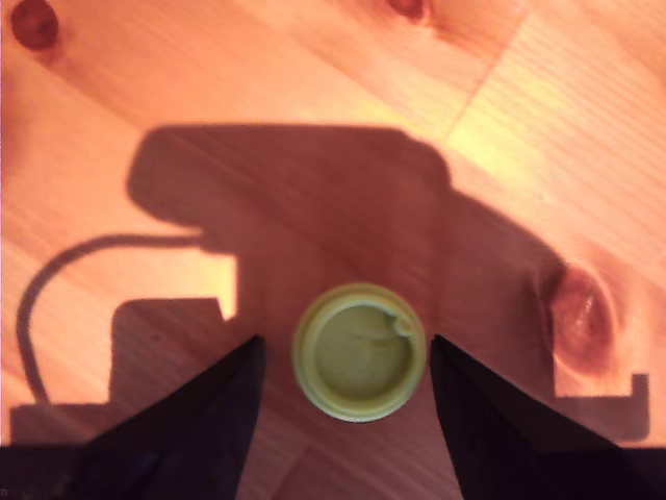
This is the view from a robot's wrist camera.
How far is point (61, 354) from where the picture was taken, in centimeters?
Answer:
13.5 centimeters
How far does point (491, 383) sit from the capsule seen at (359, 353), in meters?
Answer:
0.029 meters
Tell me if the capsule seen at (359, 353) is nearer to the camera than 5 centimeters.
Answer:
no
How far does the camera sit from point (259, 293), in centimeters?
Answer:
13.7 centimeters
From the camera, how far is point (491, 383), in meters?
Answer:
0.101 meters
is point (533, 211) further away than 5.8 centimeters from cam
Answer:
yes
